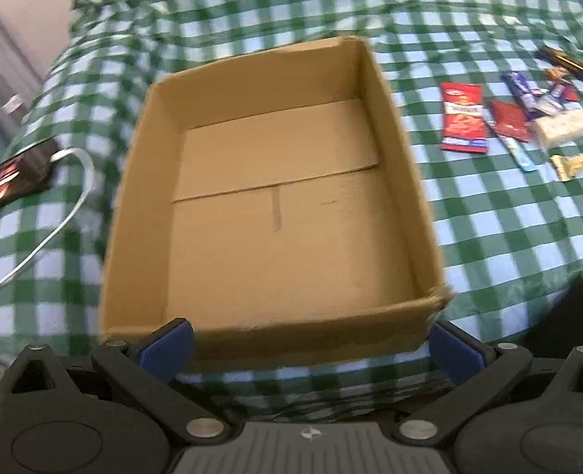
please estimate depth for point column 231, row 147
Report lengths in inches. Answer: 18.8in.
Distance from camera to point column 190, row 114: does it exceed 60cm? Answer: No.
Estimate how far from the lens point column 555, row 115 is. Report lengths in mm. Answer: 392mm.
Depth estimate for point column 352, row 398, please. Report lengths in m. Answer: 0.384m.
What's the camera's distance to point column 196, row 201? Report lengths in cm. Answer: 44.4cm.
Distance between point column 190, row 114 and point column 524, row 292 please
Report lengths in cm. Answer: 48.5cm.
